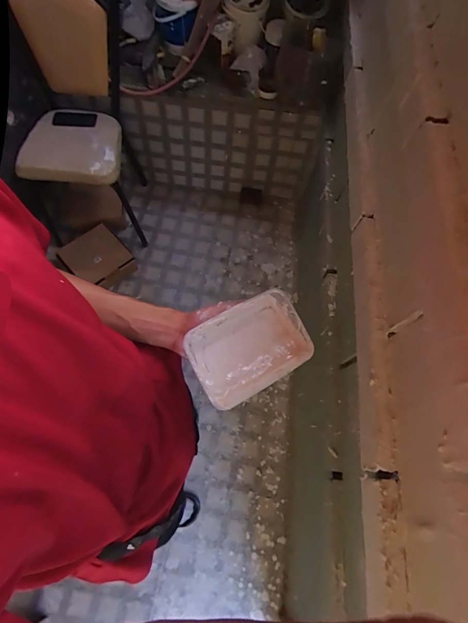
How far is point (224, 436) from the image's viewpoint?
57.20 inches

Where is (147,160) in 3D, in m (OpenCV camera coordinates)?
(-0.429, -0.745, 1.725)

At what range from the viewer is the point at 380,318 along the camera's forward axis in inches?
31.24

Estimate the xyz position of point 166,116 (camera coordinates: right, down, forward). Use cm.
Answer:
(-28.5, -82.3, 147.0)

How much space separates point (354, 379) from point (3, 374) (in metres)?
0.90

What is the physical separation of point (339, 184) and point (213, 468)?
3.945ft

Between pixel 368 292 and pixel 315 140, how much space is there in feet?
3.23

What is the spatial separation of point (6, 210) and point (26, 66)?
4.440 ft

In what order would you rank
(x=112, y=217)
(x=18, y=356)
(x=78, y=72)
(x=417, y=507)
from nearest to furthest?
1. (x=18, y=356)
2. (x=417, y=507)
3. (x=78, y=72)
4. (x=112, y=217)

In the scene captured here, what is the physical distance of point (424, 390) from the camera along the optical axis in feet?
2.12

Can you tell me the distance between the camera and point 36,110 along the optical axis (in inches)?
52.60

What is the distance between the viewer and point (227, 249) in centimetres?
177.3

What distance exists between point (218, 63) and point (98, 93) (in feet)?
1.56

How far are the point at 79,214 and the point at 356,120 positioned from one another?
1222 millimetres

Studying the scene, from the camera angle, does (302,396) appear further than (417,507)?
Yes

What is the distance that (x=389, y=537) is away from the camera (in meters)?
0.62

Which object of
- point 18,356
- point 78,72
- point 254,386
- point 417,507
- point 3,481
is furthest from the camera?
point 78,72

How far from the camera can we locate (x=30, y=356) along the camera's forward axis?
25.0cm

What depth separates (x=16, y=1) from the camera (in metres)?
1.06

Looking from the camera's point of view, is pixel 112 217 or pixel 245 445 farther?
pixel 112 217

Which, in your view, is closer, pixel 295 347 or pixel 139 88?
pixel 295 347

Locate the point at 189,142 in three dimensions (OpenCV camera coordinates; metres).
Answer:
(-0.201, -0.773, 1.593)

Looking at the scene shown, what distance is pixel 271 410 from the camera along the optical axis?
4.962 feet
